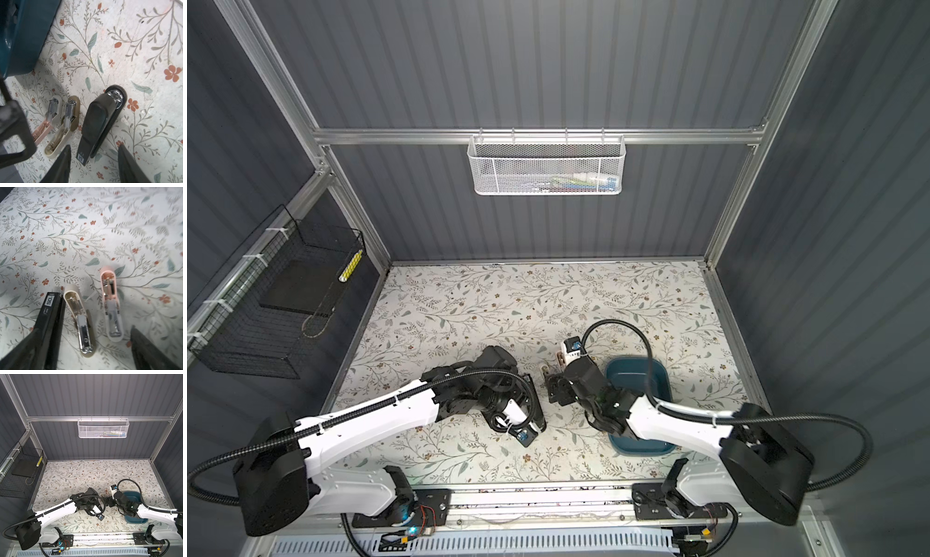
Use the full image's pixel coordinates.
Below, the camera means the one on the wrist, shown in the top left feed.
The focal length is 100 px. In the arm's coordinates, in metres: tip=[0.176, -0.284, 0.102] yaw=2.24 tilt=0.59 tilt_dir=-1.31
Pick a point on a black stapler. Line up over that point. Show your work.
Black stapler: pixel (99, 123)
Spot straight below the gripper: (121, 112)
Gap right in the picture ≈ -0.009 m
Gap up in the picture ≈ 0.007 m, ignoring height (the point only appears below the landing spot because of the viewpoint)
Picture right, in the arm's axes = (cos(yaw), sin(yaw)) = (cos(2.24), sin(2.24)) = (-0.620, 0.784)
Picture up, in the arm's axes = (-sin(yaw), cos(yaw)) = (-0.784, -0.620)
Move = gap right × picture right + gap up × picture up = -0.009 × (-0.620, 0.784) + 0.007 × (-0.784, -0.620) = (0.000, -0.011) m
Goal = tip + move = (0.176, -0.284) + (0.000, -0.011) = (0.176, -0.295) m
Length of the move = √(0.000² + (-0.011)²) = 0.011 m
Lined up to begin with (within 0.02 m)? 0.011 < 0.02, so yes
